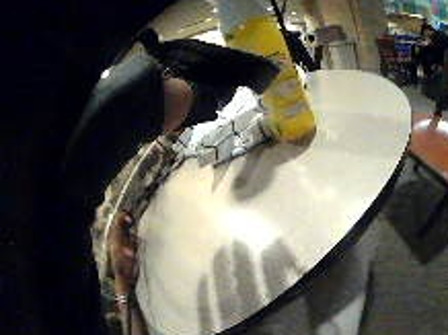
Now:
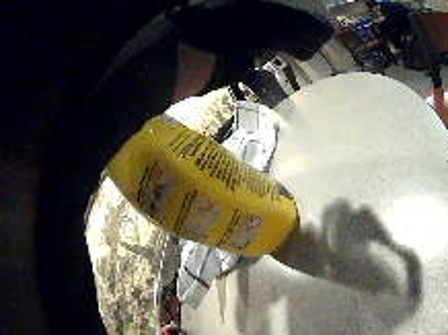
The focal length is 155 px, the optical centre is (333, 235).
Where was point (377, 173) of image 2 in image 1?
[370, 120]
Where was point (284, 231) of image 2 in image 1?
[308, 128]
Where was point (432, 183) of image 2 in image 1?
[395, 127]
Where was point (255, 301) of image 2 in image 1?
[264, 165]
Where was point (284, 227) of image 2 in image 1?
[310, 126]
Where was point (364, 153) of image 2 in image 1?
[366, 112]
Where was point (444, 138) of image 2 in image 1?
[409, 117]
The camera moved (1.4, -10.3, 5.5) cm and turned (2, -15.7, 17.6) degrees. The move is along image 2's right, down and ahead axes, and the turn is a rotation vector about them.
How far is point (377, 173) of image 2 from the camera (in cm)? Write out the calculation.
In image 1: (370, 120)
Lens distortion: too large to triangulate
Estimated depth ≈ 8.6 cm
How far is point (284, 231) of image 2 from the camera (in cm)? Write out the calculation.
In image 1: (308, 128)
Lens distortion: too large to triangulate
Estimated depth ≈ 10.4 cm
